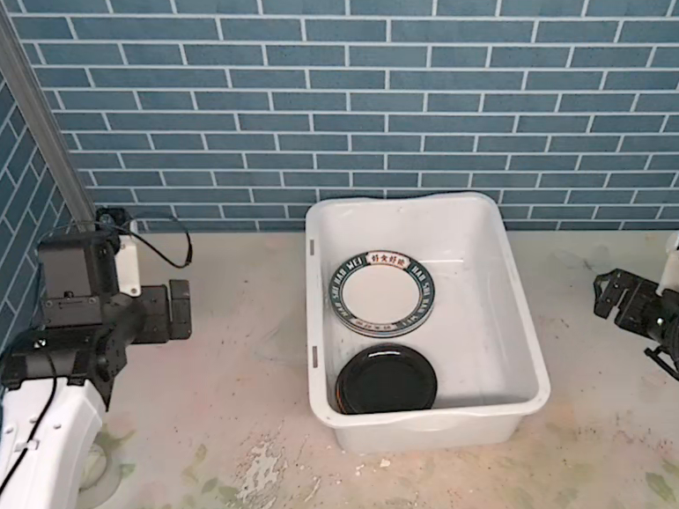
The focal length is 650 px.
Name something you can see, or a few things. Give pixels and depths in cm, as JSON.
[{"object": "green rimmed white plate", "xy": [378, 293], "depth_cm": 111.7}]
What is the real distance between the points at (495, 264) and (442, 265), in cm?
16.4
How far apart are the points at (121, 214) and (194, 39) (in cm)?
41.1
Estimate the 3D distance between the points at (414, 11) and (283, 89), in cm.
24.3
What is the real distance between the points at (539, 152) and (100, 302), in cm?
80.6
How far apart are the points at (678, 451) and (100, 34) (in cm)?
106.0
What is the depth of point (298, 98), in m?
1.047
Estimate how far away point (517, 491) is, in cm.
91.8
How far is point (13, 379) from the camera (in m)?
0.506
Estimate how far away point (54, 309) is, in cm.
57.4
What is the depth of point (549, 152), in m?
1.136
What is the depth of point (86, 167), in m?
1.145
